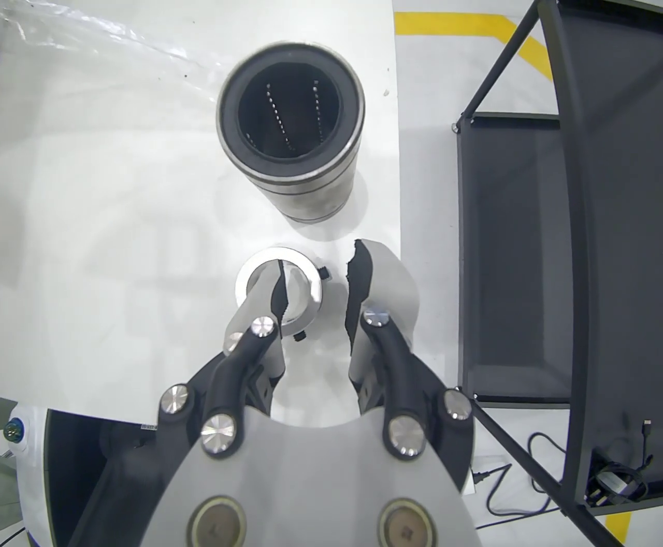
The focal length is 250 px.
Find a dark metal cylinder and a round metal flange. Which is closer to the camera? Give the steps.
Dark metal cylinder: at (291, 107), depth ~ 10.1 cm
Round metal flange: at (251, 268), depth ~ 13.9 cm
Comparison: 10.1 < 13.9
Closer to the camera: dark metal cylinder
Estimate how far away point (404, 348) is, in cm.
7.6
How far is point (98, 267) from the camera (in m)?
0.161
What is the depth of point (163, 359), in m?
0.155
